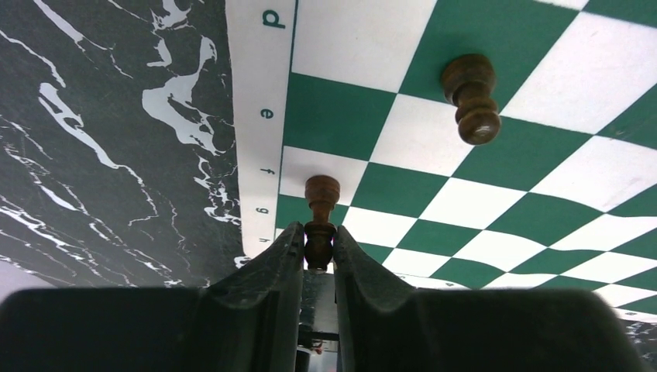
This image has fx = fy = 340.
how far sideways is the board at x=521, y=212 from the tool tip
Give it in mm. right by 99 mm
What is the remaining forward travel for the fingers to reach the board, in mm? 13 mm
